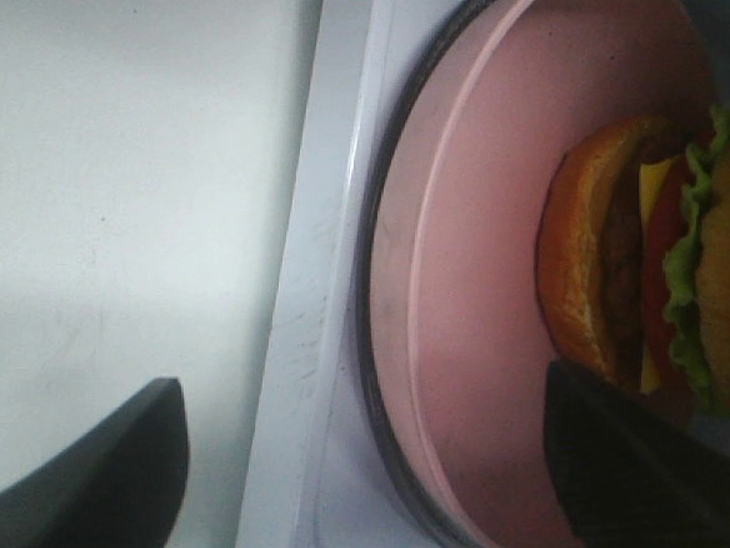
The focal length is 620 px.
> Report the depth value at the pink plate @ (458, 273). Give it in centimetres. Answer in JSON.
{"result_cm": 23.1}
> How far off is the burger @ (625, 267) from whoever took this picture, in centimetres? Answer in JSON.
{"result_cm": 23.4}
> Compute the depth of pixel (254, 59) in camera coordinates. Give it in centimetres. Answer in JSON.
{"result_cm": 20.6}
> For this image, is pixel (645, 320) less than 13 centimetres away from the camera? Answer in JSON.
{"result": false}
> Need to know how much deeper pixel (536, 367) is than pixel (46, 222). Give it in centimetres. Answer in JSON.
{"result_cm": 9.3}
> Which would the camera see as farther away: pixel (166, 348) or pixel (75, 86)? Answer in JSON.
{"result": "pixel (166, 348)"}
